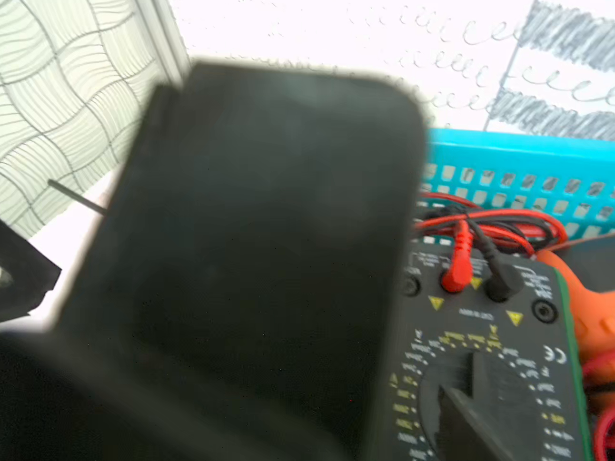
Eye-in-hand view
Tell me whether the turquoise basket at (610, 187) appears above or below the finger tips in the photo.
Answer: above
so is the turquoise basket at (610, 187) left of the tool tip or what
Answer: no
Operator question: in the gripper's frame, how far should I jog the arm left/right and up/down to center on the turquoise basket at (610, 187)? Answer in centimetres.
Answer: right: 17.9, up: 2.6
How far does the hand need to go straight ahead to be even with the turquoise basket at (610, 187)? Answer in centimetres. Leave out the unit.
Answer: 10.3
